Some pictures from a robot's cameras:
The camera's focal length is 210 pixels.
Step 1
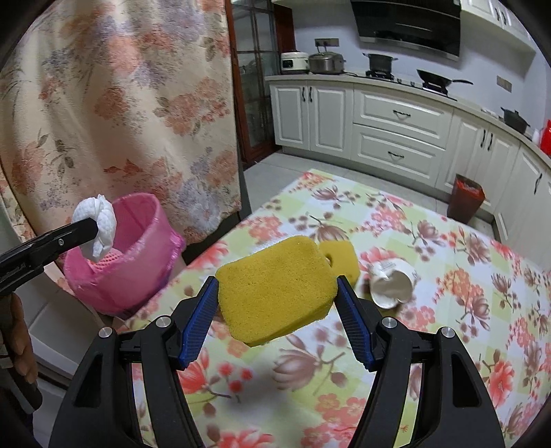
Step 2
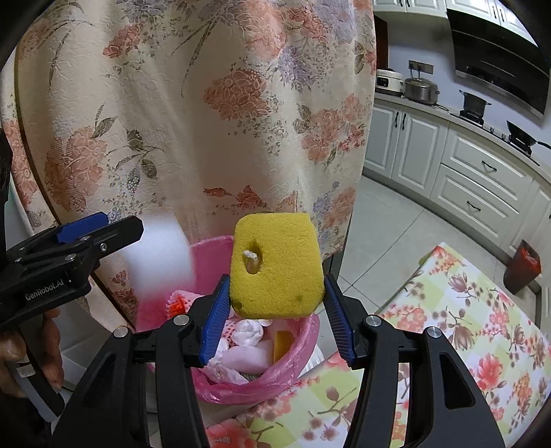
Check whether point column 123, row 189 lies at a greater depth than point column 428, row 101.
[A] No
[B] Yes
A
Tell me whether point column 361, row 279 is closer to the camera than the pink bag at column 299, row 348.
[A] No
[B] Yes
A
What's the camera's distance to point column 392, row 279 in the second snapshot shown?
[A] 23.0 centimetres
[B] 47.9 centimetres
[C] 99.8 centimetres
C
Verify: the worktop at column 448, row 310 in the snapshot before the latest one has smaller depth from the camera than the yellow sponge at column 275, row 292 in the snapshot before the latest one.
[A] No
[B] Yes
A
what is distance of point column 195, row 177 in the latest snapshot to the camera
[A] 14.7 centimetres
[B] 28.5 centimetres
B
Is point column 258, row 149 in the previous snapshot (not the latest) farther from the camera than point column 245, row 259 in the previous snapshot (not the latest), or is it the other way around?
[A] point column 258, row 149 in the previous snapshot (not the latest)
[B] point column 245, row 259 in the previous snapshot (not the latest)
A
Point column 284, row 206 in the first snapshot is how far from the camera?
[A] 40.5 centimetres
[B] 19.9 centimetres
A
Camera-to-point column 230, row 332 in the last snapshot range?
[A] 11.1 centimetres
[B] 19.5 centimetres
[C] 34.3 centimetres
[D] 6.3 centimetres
C
